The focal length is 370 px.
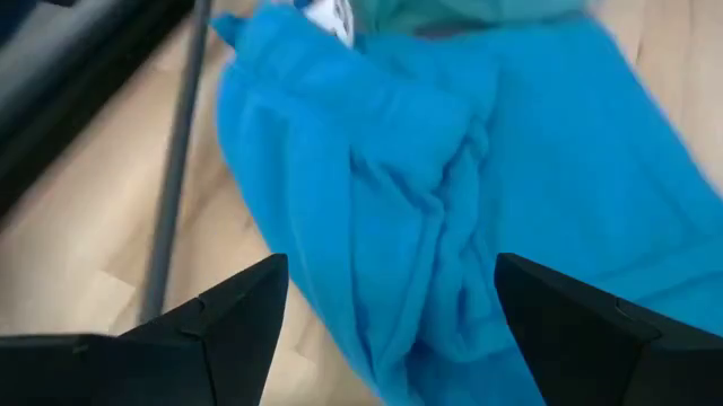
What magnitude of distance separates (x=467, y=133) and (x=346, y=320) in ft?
0.293

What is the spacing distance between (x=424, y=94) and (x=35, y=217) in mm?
201

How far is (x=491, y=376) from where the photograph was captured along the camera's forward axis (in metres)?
0.124

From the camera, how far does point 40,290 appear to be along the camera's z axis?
164 millimetres

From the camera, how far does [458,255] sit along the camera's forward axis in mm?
131

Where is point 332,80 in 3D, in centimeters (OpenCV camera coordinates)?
(-1.3, -5.3, 15.3)

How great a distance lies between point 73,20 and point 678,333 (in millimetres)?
287

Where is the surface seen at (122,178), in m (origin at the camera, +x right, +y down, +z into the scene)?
(-0.125, -0.015, 0.188)

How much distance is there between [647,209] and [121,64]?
0.930 ft

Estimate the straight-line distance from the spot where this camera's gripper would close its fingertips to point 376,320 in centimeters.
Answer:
2.1

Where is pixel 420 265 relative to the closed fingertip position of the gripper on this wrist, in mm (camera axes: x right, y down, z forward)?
(9, 1, 14)

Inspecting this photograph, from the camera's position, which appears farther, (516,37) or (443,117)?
(516,37)

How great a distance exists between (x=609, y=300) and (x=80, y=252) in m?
0.208

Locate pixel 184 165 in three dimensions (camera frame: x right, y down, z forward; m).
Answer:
(-0.088, -0.020, 0.178)

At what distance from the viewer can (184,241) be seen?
0.166m

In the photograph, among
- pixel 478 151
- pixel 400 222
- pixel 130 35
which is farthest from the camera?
pixel 130 35

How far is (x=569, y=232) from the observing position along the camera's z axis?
0.474 ft

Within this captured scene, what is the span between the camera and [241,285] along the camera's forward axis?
8.1cm

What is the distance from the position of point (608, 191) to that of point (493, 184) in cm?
4.7

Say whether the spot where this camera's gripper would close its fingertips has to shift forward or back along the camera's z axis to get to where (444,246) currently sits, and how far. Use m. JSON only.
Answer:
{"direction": "forward", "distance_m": 0.022}

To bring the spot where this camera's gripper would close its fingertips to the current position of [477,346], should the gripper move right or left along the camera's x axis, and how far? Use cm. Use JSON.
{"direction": "right", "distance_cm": 2.9}

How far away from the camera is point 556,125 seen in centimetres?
16.4

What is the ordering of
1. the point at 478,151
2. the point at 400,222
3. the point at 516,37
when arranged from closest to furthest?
the point at 400,222, the point at 478,151, the point at 516,37

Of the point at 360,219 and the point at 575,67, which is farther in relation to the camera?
the point at 575,67

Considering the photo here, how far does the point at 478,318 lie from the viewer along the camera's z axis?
5.05 inches

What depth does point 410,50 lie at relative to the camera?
17.4cm
